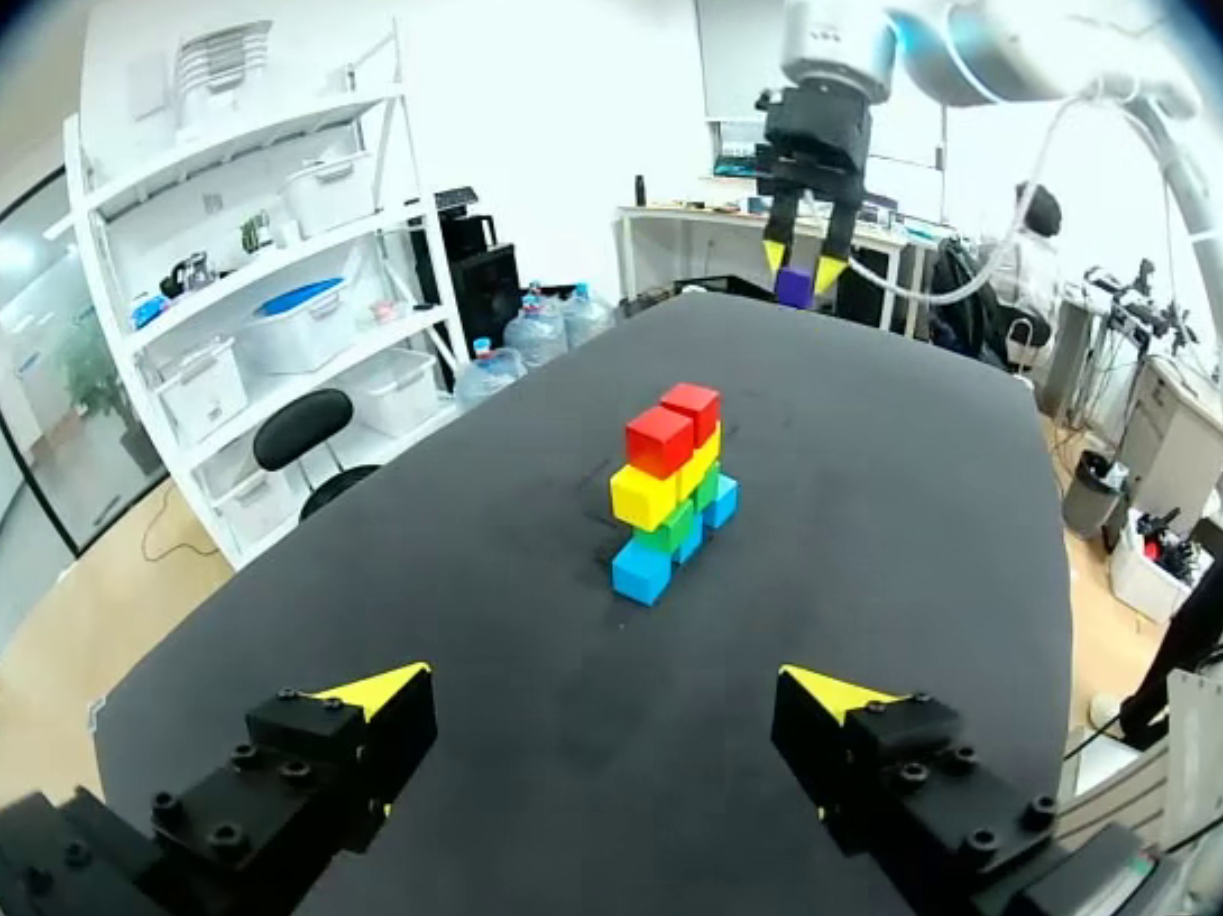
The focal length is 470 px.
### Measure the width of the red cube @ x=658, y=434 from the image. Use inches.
1.6

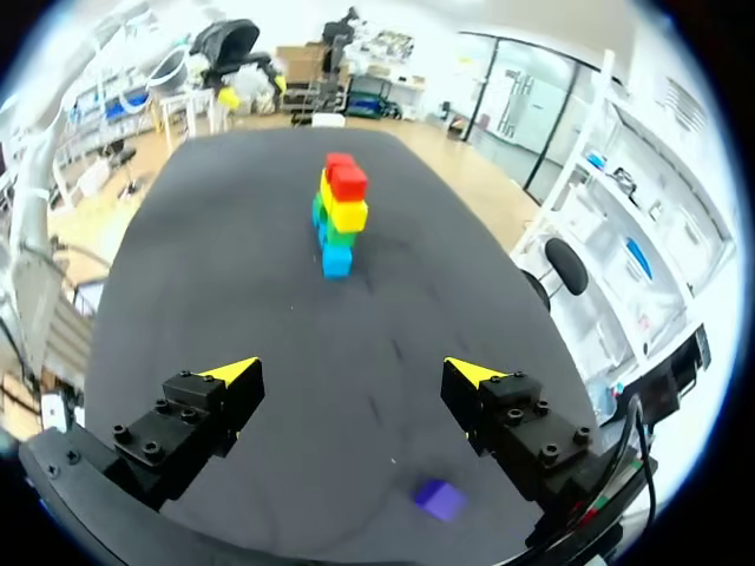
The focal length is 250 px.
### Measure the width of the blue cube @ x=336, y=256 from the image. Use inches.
1.3

